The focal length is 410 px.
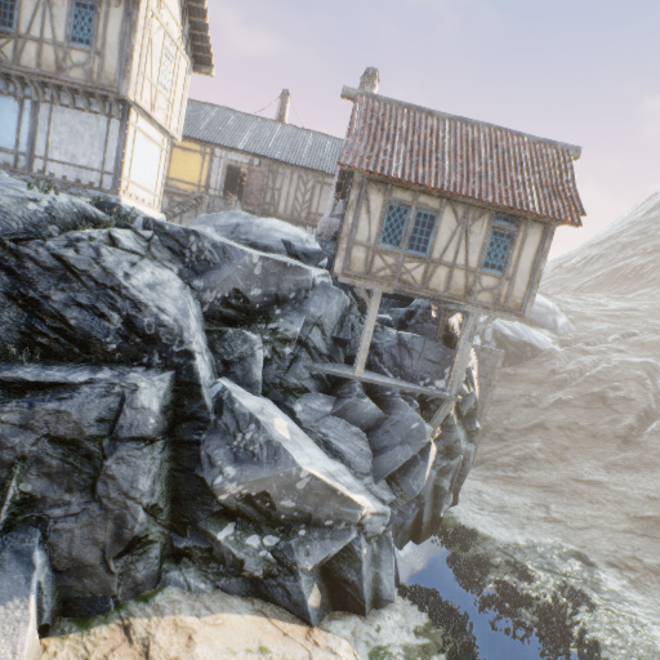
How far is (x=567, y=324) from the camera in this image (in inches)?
1833

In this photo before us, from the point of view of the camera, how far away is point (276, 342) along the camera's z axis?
1257 centimetres

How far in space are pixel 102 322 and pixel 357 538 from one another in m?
8.64

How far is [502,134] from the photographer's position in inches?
568

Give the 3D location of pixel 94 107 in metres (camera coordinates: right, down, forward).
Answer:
(-7.79, -7.31, 14.33)

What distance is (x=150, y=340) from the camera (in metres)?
9.24

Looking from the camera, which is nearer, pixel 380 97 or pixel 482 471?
pixel 380 97

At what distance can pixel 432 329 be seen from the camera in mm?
16709

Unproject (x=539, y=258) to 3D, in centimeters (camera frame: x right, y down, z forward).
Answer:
(655, -219, 1299)

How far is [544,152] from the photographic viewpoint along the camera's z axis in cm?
1443

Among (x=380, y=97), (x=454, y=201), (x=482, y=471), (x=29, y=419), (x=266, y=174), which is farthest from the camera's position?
(x=482, y=471)

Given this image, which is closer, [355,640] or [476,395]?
[355,640]

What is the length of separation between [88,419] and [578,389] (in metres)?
34.0

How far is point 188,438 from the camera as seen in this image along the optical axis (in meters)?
9.42

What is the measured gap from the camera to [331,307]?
1405 centimetres

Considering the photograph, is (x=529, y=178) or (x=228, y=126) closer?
(x=529, y=178)

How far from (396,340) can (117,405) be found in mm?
9985

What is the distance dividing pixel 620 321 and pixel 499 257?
155ft

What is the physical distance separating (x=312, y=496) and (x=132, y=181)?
12503 mm

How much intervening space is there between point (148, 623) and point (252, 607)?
8.26ft

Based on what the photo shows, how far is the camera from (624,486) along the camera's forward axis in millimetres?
21936

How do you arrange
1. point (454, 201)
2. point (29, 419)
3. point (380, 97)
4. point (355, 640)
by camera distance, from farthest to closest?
point (380, 97) > point (454, 201) > point (355, 640) > point (29, 419)

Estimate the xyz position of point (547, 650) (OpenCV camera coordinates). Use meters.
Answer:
(6.67, 9.85, 11.91)
